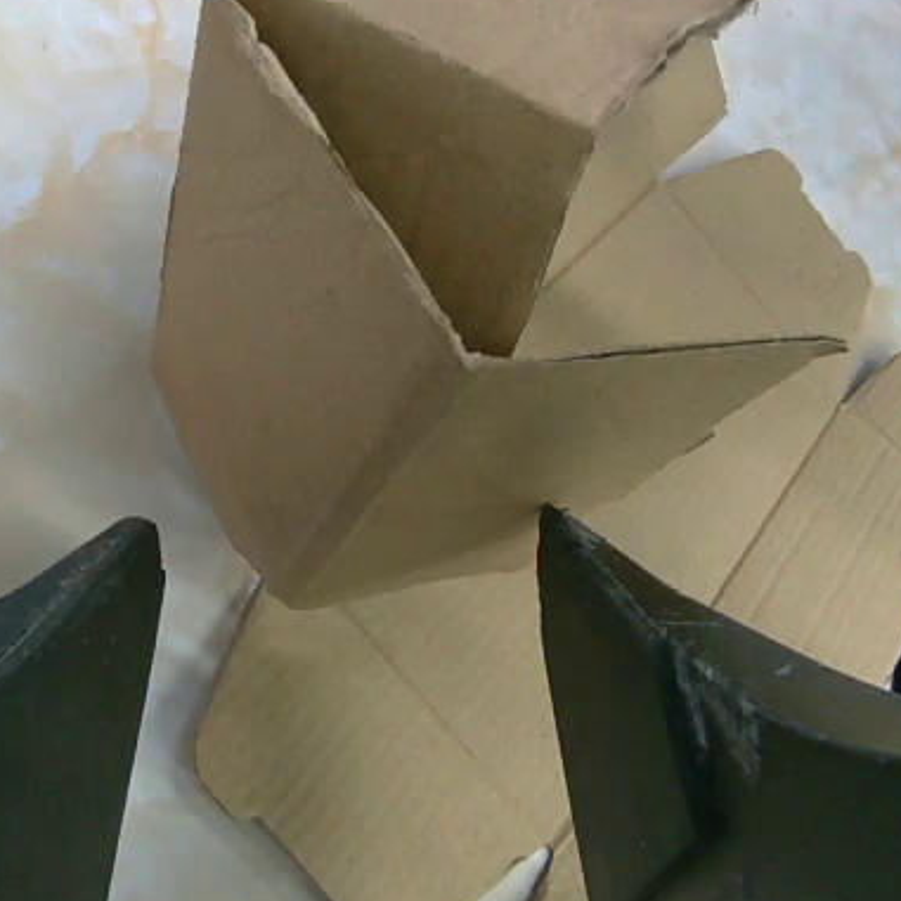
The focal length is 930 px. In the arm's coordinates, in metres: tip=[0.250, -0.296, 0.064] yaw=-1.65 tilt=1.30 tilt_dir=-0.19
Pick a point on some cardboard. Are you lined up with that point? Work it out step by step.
Cardboard: at (424, 50)
Spot straight below the gripper: (344, 538)
Error right in the picture ≈ -0.020 m (measured in the arm's xy plane; from this camera angle, the point appears right of the landing spot)
Error up in the picture ≈ 0.028 m
Picture right, in the arm's axes = (cos(yaw), sin(yaw)) = (cos(-1.65), sin(-1.65)) = (-0.079, -0.997)
Picture up, in the arm's axes = (-sin(yaw), cos(yaw)) = (0.997, -0.079)
Move = error right × picture right + error up × picture up = -0.020 × (-0.079, -0.997) + 0.028 × (0.997, -0.079) = (0.029, 0.018) m
New position = tip + move = (0.250, -0.296) + (0.029, 0.018) = (0.279, -0.278) m
Distance to move = √(0.029² + 0.018²) = 0.034 m
Lined up (within 0.02 m)? 0.034 ≥ 0.02, so no
